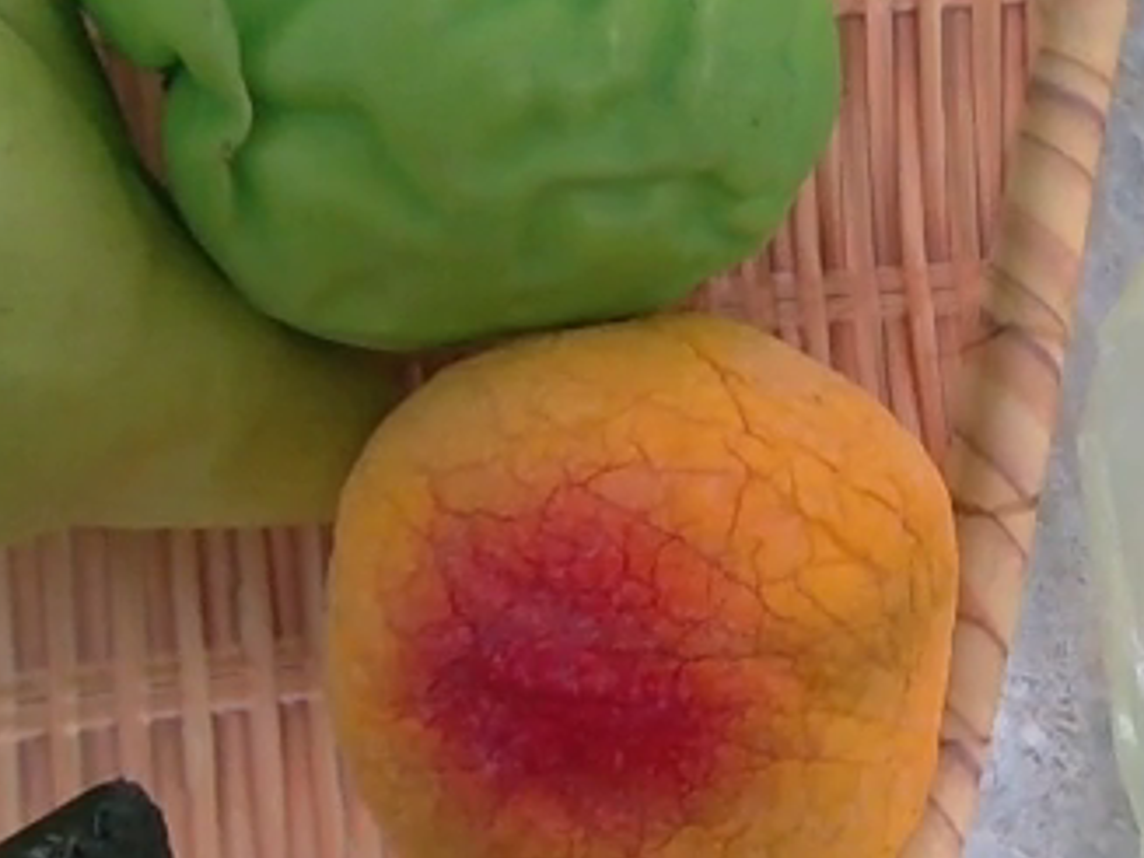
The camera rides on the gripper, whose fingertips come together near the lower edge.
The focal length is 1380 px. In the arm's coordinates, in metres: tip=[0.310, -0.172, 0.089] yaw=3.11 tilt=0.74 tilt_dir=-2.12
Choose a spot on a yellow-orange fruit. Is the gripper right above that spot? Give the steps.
Yellow-orange fruit: pixel (645, 649)
Spot straight below the gripper: (693, 821)
Offset right in the image: about -0.003 m
Offset up in the image: about 0.013 m
Image right, in the arm's axes = (cos(yaw), sin(yaw)) = (cos(3.11), sin(3.11)) = (-1.000, 0.032)
Image up, in the arm's axes = (-sin(yaw), cos(yaw)) = (-0.032, -1.000)
Move = offset right * image right + offset up * image up = -0.003 * (-1.000, 0.032) + 0.013 * (-0.032, -1.000) = (0.003, -0.013) m
Target = tip + move = (0.310, -0.172) + (0.003, -0.013) = (0.313, -0.185) m
Length of the move = sqrt(0.003^2 + (-0.013)^2) = 0.013 m
Lined up (within 0.02 m)? 0.013 < 0.02, so yes
